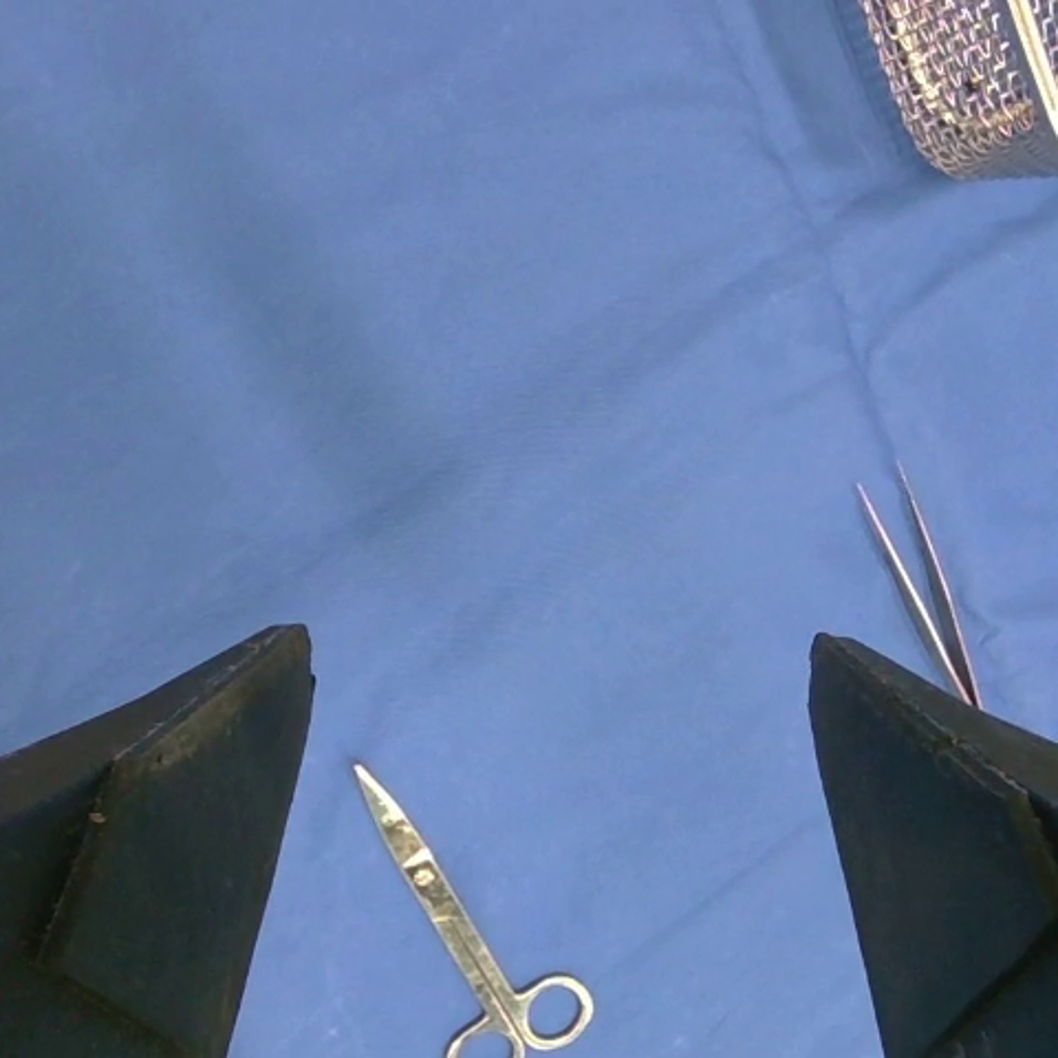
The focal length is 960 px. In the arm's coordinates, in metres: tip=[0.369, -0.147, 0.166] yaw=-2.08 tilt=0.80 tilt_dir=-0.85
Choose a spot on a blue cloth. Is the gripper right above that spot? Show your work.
Blue cloth: at (406, 325)
Where the gripper would land: (403, 534)
Gap right in the picture ~ 0.002 m
Gap up in the picture ~ 0.062 m
Picture right, in the arm's axes = (cos(yaw), sin(yaw)) = (cos(-2.08), sin(-2.08)) = (-0.487, -0.873)
Picture up, in the arm's axes = (-sin(yaw), cos(yaw)) = (0.873, -0.487)
Move = gap right * picture right + gap up * picture up = 0.002 * (-0.487, -0.873) + 0.062 * (0.873, -0.487) = (0.053, -0.032) m
Goal = tip + move = (0.369, -0.147) + (0.053, -0.032) = (0.422, -0.179) m
Distance to move = sqrt(0.053**2 + (-0.032)**2) = 0.062 m
Lined up (within 0.02 m)? 0.062 >= 0.02, so no
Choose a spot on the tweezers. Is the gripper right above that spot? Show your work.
Tweezers: at (946, 640)
Where the gripper would land: (403, 534)
Gap right in the picture ~ 0.206 m
Gap up in the picture ~ -0.049 m
Picture right, in the arm's axes = (cos(yaw), sin(yaw)) = (cos(-2.08), sin(-2.08)) = (-0.487, -0.873)
Picture up, in the arm's axes = (-sin(yaw), cos(yaw)) = (0.873, -0.487)
Move = gap right * picture right + gap up * picture up = 0.206 * (-0.487, -0.873) + (-0.049) * (0.873, -0.487) = (-0.143, -0.156) m
Goal = tip + move = (0.369, -0.147) + (-0.143, -0.156) = (0.226, -0.303) m
Distance to move = sqrt((-0.143)**2 + (-0.156)**2) = 0.212 m
Lined up (within 0.02 m)? 0.212 >= 0.02, so no
